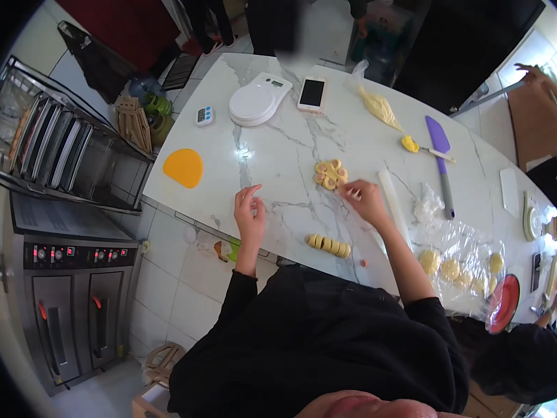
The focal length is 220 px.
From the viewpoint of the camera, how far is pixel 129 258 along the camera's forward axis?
125.5 centimetres

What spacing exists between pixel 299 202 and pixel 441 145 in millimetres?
469

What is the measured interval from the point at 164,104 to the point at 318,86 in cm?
153.9

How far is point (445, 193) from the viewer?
461 millimetres

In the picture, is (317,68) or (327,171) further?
(317,68)

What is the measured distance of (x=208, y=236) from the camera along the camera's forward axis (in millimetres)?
1083

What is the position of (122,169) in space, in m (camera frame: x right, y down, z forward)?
(-1.637, -0.416, 1.792)

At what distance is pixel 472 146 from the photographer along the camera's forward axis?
480 millimetres

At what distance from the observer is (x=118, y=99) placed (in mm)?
1249

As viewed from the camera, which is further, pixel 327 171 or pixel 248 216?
pixel 327 171

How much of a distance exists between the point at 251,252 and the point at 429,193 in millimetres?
462

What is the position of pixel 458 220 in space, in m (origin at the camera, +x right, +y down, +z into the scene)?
(0.510, 0.030, 0.455)

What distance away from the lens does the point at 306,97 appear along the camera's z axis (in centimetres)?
55.7

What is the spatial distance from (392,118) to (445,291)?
0.505 metres

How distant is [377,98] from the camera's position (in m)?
0.506

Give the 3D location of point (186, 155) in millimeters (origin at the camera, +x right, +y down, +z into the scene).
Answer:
(-279, -161, 591)

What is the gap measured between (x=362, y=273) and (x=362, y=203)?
18.3 centimetres

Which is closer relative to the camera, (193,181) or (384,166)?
(384,166)

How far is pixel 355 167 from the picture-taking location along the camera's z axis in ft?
1.710

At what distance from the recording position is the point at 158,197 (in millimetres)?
583

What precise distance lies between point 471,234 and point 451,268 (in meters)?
0.144
